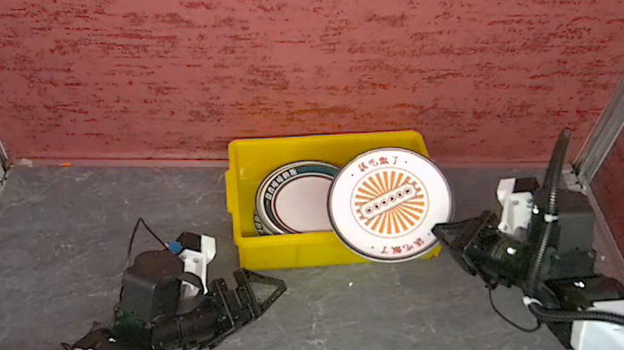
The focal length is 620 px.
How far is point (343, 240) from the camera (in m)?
0.889
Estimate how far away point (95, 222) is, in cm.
115.9
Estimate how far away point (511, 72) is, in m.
1.117
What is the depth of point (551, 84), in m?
1.141
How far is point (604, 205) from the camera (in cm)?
125.6
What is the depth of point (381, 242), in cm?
88.7
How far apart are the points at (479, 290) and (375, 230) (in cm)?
28.9
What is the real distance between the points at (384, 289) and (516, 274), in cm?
34.9
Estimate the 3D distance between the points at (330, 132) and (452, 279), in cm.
36.9
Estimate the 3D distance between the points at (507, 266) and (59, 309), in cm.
70.2
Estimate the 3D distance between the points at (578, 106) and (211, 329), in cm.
86.5
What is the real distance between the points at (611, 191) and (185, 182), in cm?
84.5
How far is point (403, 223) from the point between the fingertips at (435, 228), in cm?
4.7
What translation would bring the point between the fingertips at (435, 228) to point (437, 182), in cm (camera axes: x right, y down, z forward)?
1.1, -6.9, 3.2
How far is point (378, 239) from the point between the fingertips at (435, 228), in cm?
8.1
